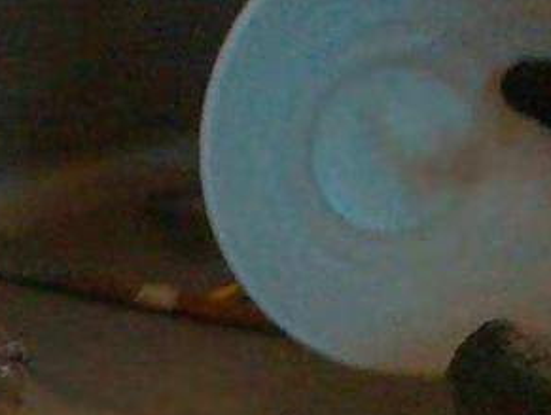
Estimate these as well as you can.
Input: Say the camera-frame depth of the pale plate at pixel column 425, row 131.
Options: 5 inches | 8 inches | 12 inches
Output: 12 inches
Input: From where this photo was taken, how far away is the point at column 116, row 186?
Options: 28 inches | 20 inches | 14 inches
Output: 20 inches
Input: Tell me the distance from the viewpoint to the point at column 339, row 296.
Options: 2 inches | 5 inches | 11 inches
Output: 11 inches
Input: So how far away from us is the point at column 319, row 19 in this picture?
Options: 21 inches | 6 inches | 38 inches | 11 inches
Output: 11 inches
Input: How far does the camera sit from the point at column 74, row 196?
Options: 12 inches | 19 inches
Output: 19 inches
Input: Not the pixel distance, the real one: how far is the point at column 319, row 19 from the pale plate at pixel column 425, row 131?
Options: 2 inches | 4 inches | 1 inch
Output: 2 inches
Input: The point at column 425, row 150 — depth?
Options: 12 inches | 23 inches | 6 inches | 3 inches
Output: 12 inches
